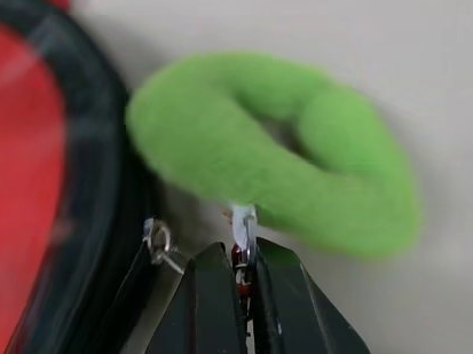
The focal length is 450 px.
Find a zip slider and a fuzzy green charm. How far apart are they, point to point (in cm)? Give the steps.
Zip slider: pixel (157, 234), depth ≈ 11.9 cm
Fuzzy green charm: pixel (348, 198), depth ≈ 10.4 cm
Difference across the image ≈ 4.6 cm
Depth difference = 11.9 − 10.4 = 1.5 cm
Distance = √(difference across the image² + depth difference²) = √(4.6² + 1.5²) = 4.8 cm
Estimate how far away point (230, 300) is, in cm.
7.2
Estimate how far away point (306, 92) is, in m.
0.12
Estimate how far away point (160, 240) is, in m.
0.12
